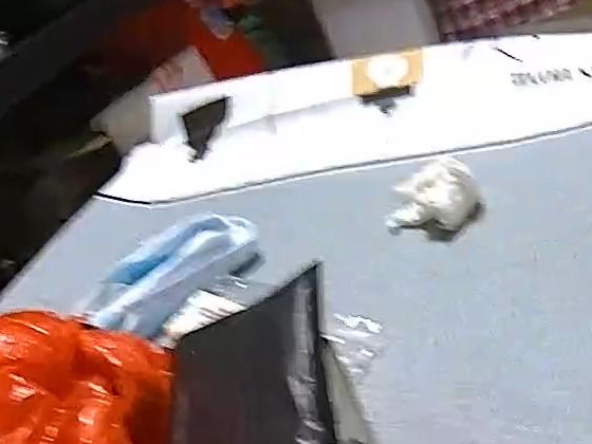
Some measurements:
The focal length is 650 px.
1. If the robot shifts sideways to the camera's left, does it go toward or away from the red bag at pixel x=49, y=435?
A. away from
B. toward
B. toward
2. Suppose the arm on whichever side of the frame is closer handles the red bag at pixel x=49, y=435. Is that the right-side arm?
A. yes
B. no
B. no
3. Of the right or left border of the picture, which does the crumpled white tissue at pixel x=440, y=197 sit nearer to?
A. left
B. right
B. right
